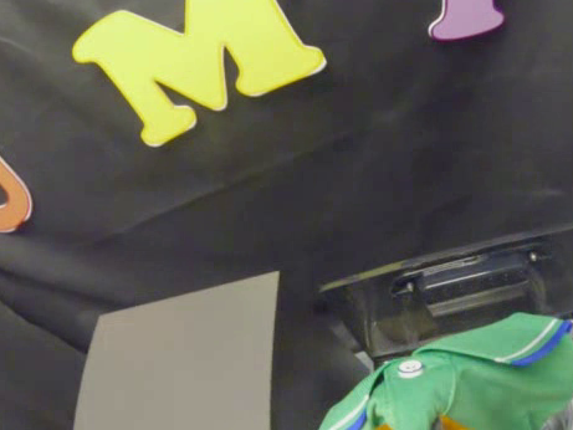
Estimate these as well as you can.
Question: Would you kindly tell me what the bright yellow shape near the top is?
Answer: It is a cut-out letter M.

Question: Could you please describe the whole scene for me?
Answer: A dark, slightly creased surface fills most of the view, with colourful cut-out shapes along the top and left, including a yellow letter M. A plain grey flat piece sits at the lower left. At the lower right there is a black fitting with a bar-like part, and in front of it a green fabric item with blue and white trim.

Question: Range to the spot at pixel (318, 189) (m)? Reply in plain English.
Answer: 0.843 meters or so.

Question: does the camera sit more than 0.3 meters from the point at (183, 392)
Answer: yes

Question: How much distance separates the camera from the spot at pixel (105, 159) (m)? Reply in plain English.
Answer: The depth is 0.732 meters.

